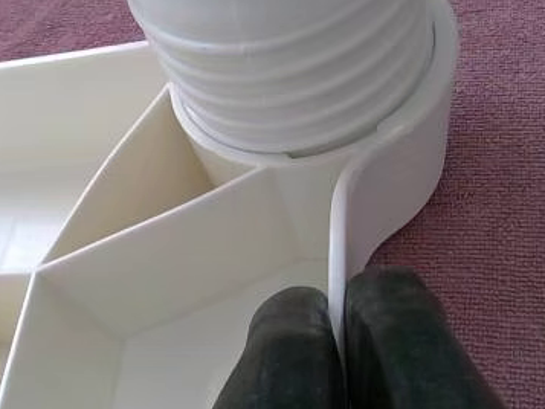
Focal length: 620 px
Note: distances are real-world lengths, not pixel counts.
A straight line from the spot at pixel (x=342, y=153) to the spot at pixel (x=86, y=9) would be 0.169 metres long.
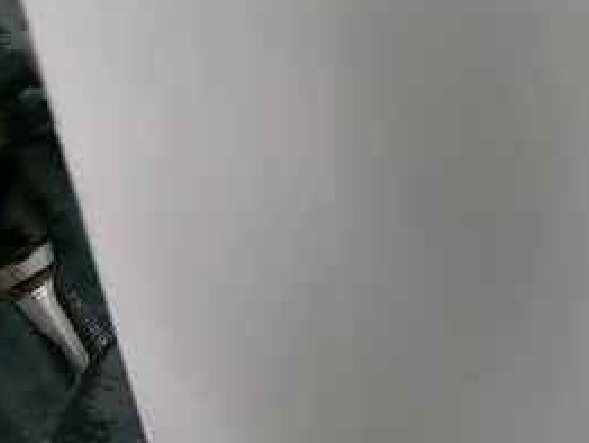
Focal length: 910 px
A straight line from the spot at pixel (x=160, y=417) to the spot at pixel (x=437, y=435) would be 0.018 metres long.
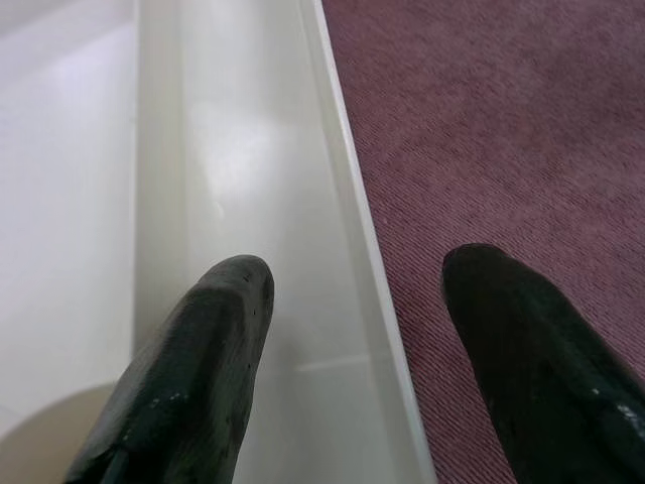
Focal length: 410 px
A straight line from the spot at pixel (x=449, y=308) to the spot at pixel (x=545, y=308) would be 0.031 metres long.
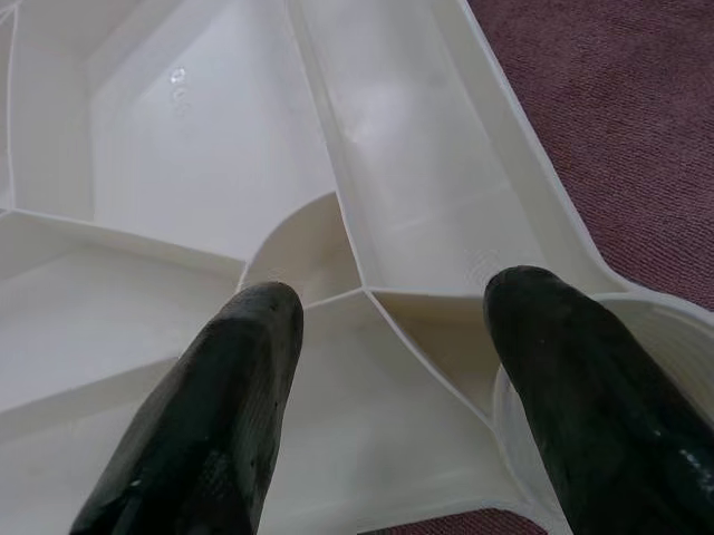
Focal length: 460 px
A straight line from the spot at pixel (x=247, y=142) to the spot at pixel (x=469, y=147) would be 0.089 metres long.
